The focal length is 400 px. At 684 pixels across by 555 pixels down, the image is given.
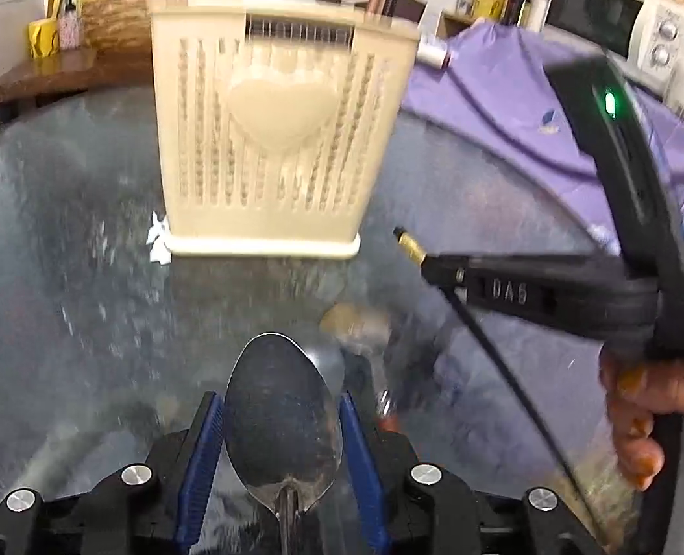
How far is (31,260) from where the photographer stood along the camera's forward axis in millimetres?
207

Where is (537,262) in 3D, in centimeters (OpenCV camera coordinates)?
(6.9, -0.6, 12.9)

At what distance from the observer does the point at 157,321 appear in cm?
19.8

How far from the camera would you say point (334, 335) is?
21.1cm

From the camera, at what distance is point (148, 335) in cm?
19.0

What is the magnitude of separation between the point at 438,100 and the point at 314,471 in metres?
0.837

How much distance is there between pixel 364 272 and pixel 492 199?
0.757 ft

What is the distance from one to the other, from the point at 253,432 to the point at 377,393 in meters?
0.079

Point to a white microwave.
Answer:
[609, 16]

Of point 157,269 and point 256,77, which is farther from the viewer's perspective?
point 157,269

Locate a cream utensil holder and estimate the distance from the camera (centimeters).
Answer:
(277, 134), 20.2 centimeters

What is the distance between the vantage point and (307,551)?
13.0cm

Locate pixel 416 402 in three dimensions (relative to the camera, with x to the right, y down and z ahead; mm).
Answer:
(40, 64, 198)

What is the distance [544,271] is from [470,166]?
395mm

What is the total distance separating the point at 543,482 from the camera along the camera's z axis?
0.571 ft

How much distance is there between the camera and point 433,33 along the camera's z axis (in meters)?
1.199

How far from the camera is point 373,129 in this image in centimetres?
21.2

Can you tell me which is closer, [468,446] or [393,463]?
[393,463]

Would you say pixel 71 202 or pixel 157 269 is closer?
pixel 157 269
